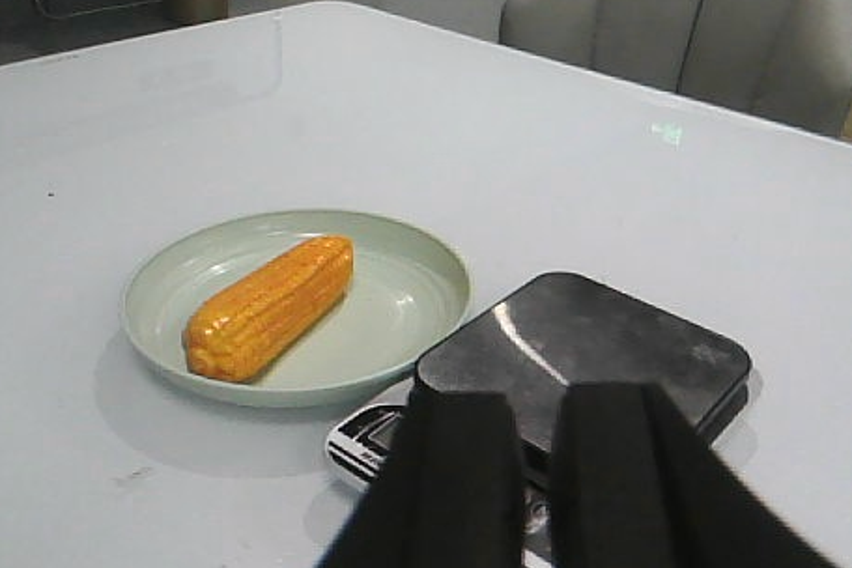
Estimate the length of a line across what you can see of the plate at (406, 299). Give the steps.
Real size ≈ 19.0 cm
Edges: (124, 308), (466, 308)
Size in pixels = 466 − 124 = 342 px
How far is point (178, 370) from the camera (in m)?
0.460
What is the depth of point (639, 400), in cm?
11.5
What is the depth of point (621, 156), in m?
0.820
